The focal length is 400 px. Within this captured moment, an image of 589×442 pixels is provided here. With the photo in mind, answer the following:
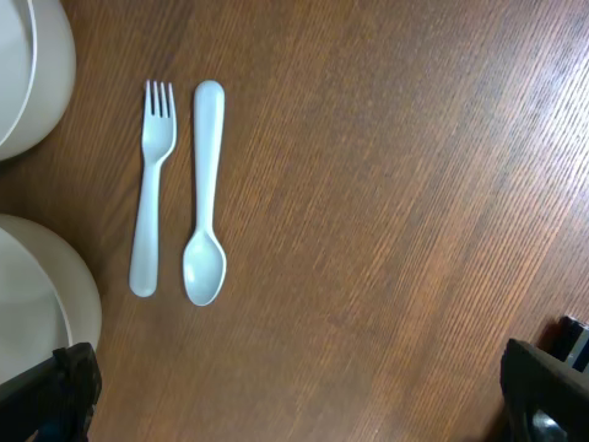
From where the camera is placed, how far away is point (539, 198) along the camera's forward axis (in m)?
0.268

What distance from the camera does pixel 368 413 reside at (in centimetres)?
30.8

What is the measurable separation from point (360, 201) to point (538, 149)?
12.1cm

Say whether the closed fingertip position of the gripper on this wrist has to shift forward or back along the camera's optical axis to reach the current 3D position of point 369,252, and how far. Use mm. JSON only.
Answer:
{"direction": "forward", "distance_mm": 193}

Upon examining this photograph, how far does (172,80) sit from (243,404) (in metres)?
0.256

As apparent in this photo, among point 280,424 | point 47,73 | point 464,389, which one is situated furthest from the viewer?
point 280,424

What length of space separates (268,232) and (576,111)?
22.0cm

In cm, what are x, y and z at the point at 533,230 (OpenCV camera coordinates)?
(16.3, 0.6, 27.2)

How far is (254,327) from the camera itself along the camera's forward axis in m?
0.308

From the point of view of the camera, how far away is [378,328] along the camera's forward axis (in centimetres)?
29.6

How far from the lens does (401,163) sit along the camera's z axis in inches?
10.83

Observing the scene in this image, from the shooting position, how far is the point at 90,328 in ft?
0.916

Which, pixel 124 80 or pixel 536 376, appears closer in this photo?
pixel 536 376

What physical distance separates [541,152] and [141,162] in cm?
28.0

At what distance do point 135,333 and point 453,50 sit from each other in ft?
1.033

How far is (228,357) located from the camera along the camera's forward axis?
31.5 cm

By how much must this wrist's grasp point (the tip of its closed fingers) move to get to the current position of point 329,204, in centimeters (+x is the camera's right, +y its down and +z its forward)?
(2.6, -4.6, 19.1)

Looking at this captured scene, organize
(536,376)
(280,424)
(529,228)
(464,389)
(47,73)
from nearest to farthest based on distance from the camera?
(536,376)
(47,73)
(529,228)
(464,389)
(280,424)

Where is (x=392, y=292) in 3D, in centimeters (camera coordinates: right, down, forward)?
(7.1, 5.2, 29.1)

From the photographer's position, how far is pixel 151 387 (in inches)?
12.89

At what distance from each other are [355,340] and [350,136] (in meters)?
0.150

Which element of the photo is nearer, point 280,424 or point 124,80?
point 124,80

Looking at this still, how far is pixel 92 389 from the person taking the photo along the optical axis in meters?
0.093

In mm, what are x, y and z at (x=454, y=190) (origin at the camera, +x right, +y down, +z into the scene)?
(110, -21, 274)

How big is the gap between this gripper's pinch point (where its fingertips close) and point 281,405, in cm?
24.8

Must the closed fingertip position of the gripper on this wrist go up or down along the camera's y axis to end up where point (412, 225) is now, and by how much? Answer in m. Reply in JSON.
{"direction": "up", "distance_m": 0.031}

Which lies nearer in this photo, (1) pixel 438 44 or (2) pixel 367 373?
(1) pixel 438 44
